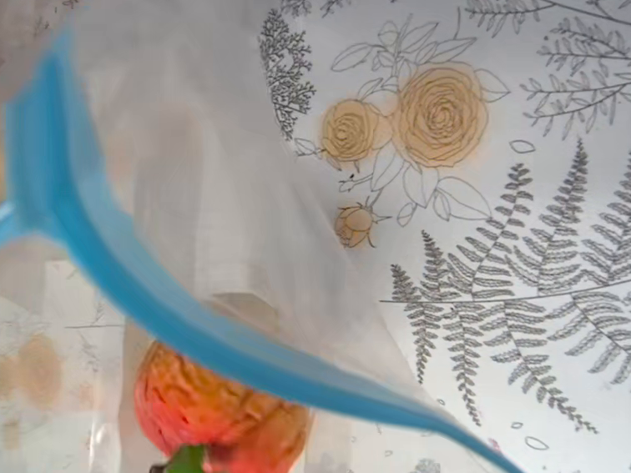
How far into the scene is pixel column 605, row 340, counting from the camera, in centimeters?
21.0 centimeters
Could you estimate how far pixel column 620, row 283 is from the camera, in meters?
0.208 meters
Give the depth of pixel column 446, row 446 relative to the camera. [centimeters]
23.7 centimeters
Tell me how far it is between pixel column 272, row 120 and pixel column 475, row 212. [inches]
4.1 inches
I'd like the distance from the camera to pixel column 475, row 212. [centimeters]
23.1 centimeters
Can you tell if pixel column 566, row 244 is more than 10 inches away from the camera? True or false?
False
